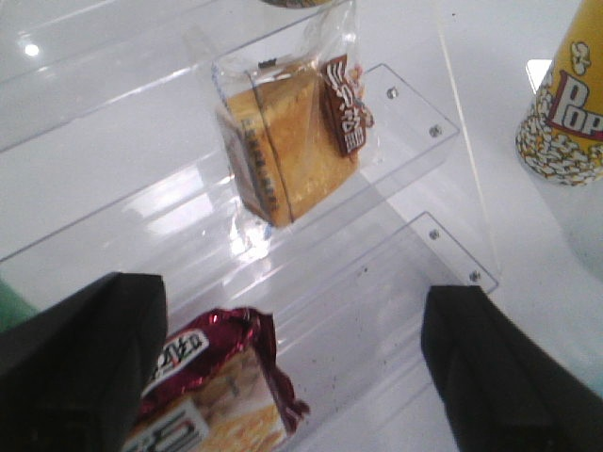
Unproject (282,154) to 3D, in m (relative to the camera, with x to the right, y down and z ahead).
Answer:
(-0.011, -0.027, 0.246)

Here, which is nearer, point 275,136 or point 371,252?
point 275,136

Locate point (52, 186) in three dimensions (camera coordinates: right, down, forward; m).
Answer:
(-0.227, -0.017, 0.422)

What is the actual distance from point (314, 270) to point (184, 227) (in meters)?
0.119

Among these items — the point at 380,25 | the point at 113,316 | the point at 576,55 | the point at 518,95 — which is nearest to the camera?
the point at 113,316

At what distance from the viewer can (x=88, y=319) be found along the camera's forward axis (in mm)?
88

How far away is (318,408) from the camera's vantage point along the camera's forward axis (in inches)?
12.87

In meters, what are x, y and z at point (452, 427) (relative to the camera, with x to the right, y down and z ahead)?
(0.029, 0.042, 0.088)

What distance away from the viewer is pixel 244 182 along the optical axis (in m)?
0.264

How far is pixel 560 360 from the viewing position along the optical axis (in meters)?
0.348

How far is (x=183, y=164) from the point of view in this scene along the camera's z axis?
0.440 meters

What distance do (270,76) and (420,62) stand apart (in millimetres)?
348

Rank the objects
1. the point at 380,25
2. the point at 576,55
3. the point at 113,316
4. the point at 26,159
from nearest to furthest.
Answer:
the point at 113,316 < the point at 576,55 < the point at 26,159 < the point at 380,25

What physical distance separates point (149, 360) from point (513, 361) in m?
0.071

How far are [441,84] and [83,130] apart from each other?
14.79 inches

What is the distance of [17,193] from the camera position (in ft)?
1.370

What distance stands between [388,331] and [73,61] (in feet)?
1.433

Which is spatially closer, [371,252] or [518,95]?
[371,252]

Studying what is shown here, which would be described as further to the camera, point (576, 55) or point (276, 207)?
point (576, 55)

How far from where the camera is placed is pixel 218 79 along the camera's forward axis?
22.1 centimetres

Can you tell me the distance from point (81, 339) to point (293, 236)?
318 millimetres

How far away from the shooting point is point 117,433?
0.258 ft

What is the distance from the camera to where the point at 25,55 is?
0.516m
